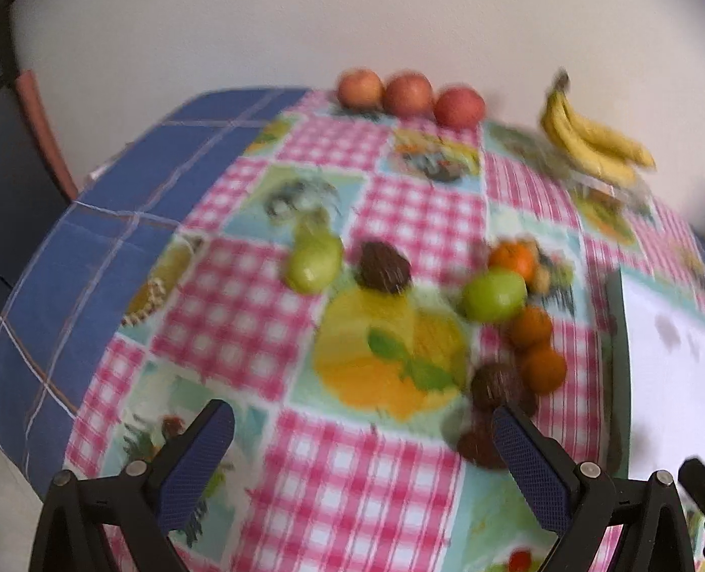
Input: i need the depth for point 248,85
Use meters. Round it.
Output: 0.51 m from the camera.
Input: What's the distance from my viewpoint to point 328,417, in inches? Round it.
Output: 7 in or so.
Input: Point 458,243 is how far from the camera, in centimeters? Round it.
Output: 27 cm.
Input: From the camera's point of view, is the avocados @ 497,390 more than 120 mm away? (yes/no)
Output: yes
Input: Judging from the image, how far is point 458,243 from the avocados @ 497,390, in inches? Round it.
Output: Estimated: 6 in.
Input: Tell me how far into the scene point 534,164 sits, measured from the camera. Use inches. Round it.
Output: Roughly 14 in from the viewpoint.
